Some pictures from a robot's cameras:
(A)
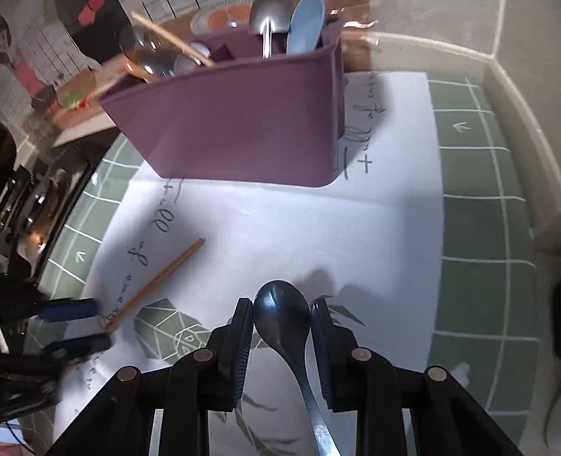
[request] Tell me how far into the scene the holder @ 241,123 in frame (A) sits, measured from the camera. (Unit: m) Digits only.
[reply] 0.151
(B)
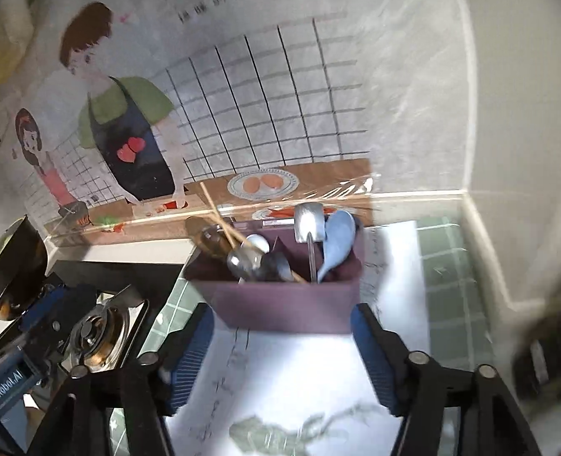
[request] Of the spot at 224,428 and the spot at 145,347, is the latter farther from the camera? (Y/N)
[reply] Y
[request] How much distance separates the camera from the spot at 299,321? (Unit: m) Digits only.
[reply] 0.270
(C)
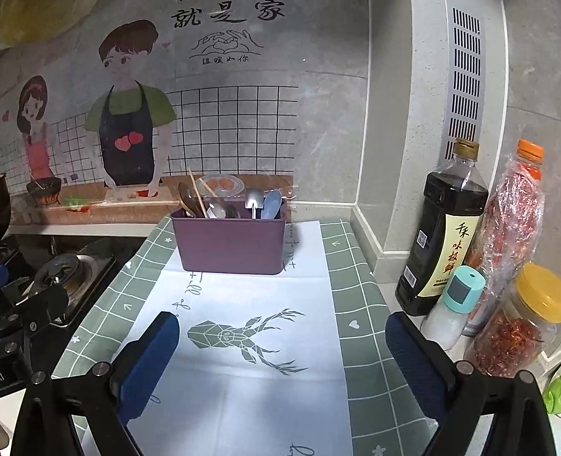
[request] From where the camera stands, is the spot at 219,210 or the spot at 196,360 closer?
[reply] spot at 196,360
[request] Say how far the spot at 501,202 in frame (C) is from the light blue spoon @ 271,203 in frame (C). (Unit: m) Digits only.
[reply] 0.359
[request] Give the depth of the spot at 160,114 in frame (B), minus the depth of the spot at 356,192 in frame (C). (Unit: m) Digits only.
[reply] -0.230
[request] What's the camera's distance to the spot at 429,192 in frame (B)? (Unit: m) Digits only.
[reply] 0.332
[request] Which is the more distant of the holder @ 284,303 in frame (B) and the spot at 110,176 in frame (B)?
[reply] spot at 110,176 in frame (B)
